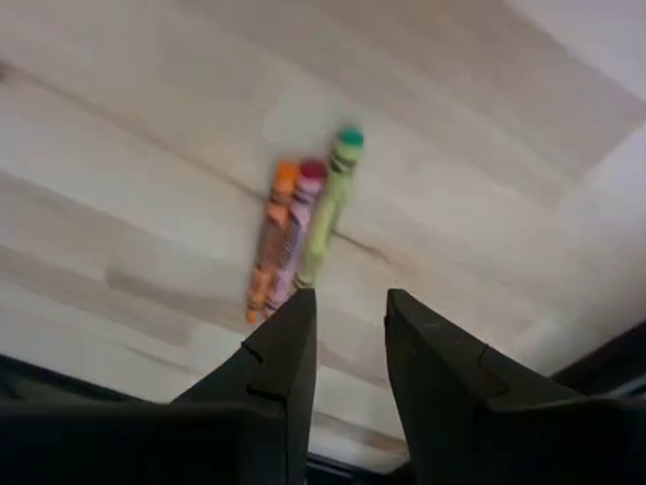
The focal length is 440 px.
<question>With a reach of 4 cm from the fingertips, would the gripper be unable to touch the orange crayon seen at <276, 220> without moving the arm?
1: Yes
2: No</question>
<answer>1</answer>
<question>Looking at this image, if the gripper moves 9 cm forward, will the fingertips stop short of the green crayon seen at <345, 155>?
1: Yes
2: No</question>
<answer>2</answer>
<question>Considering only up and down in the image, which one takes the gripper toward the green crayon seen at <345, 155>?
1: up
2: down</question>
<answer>1</answer>
